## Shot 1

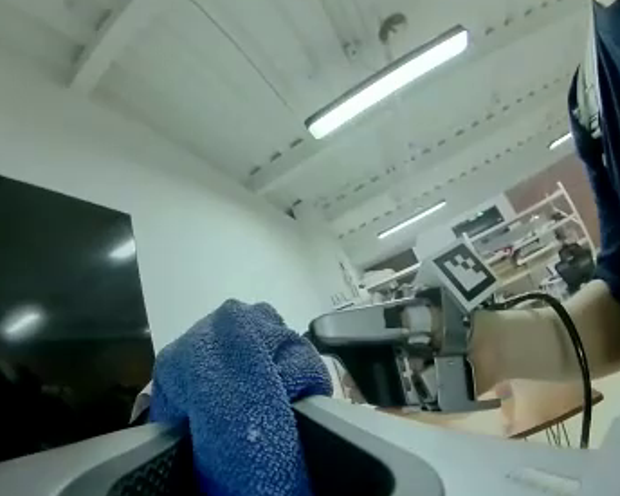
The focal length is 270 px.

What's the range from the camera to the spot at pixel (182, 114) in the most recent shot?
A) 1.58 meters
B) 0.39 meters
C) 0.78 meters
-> A)
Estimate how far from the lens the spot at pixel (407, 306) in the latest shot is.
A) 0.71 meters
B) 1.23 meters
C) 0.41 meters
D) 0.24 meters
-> D)
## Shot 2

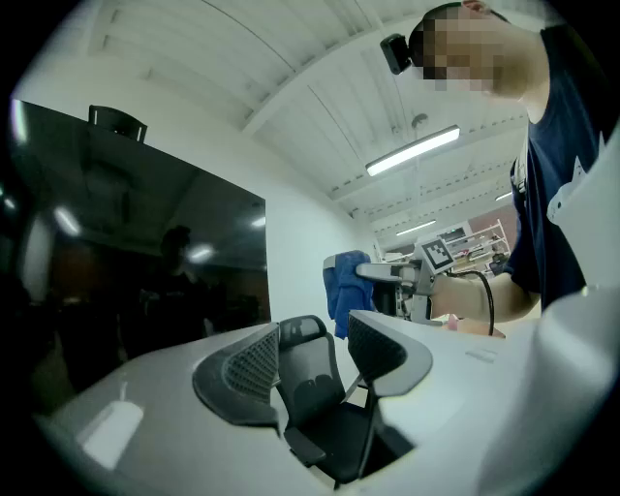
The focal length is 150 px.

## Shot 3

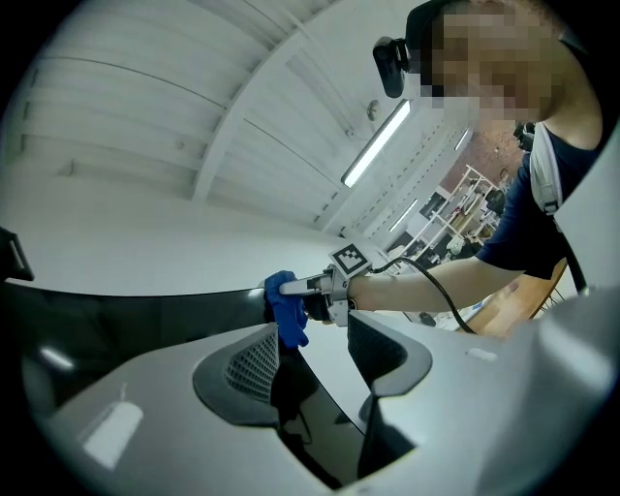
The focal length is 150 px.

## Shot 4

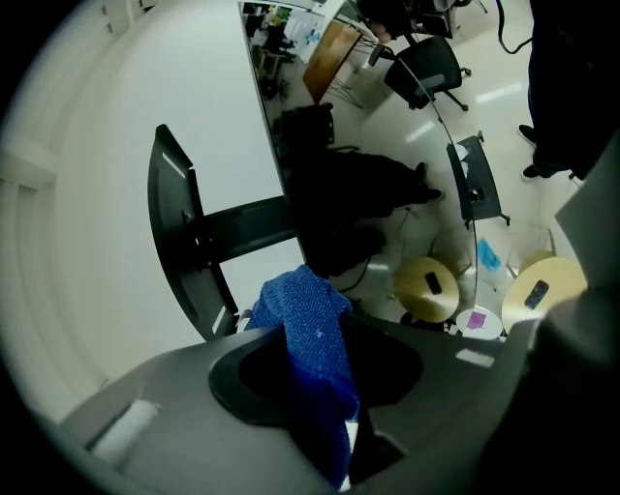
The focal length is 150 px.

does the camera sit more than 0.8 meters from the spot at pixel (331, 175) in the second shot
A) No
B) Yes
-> B)
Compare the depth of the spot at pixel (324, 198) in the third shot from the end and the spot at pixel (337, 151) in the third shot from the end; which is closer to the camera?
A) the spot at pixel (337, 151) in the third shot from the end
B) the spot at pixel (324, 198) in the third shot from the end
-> A)
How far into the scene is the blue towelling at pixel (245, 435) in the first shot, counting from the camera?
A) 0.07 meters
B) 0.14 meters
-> A)
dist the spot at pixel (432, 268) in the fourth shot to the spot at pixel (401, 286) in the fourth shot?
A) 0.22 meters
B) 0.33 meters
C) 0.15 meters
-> B)
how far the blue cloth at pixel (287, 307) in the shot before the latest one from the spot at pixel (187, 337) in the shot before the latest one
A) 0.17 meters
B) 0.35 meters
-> A)
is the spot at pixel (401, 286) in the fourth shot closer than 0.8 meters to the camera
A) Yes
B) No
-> B)
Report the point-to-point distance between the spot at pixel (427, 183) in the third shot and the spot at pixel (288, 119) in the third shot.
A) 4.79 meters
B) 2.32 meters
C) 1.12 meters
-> A)
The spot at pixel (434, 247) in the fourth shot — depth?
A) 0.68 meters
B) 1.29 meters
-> B)
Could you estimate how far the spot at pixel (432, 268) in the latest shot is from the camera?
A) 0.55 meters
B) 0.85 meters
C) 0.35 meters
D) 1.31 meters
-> B)
